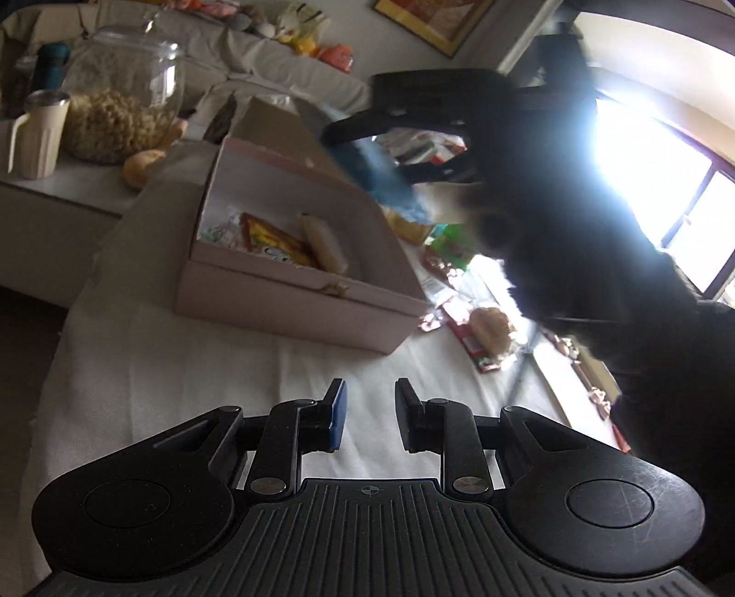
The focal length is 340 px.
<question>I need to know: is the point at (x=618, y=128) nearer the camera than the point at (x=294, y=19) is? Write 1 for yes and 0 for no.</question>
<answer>0</answer>
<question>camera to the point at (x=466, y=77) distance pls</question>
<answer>0.15 meters</answer>
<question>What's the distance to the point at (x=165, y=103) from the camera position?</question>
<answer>0.50 meters</answer>
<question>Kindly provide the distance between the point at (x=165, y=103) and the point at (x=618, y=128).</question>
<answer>3.63 meters</answer>
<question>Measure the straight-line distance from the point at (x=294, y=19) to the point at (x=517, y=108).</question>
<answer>2.14 meters</answer>
